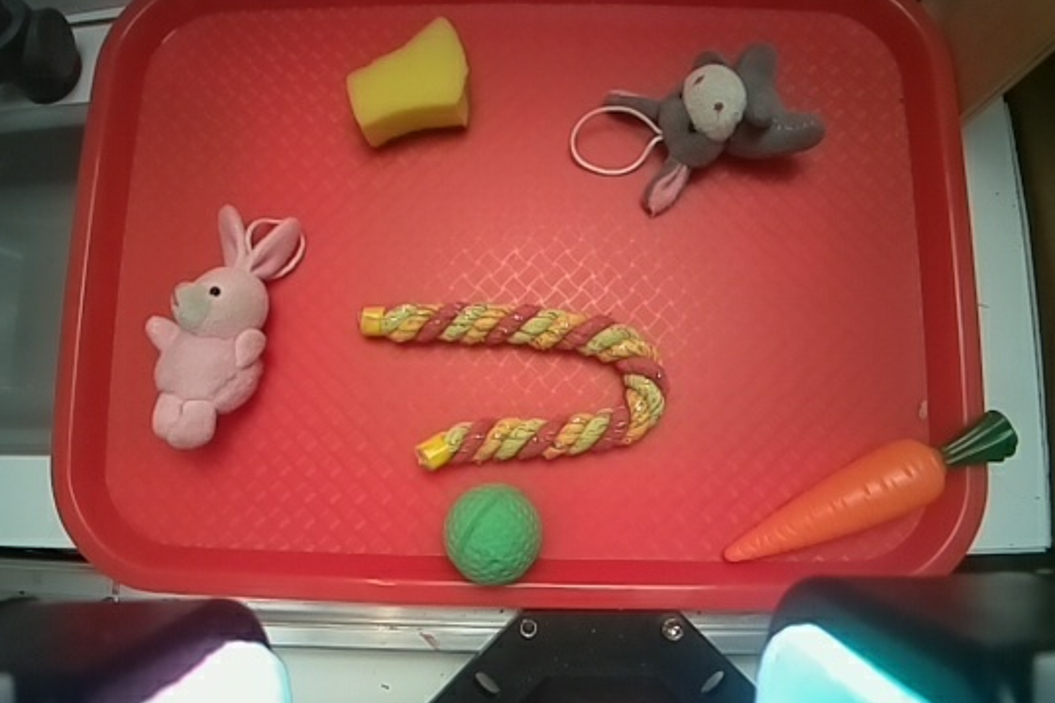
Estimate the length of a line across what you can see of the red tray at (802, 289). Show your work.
Actual span: about 41.2 cm
Edge pixels: (69, 280), (971, 280)
Span in the image = 971 - 69 = 902 px
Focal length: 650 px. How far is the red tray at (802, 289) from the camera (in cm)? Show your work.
Distance = focal length * actual span / span in the image = 650 * 41.2 / 902 = 29.7 cm
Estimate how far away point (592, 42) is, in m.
0.308
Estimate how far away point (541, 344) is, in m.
0.283
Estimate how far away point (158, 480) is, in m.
0.292
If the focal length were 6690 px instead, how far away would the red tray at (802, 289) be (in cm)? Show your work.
Distance = focal length * actual span / span in the image = 6690 * 41.2 / 902 = 305.6 cm
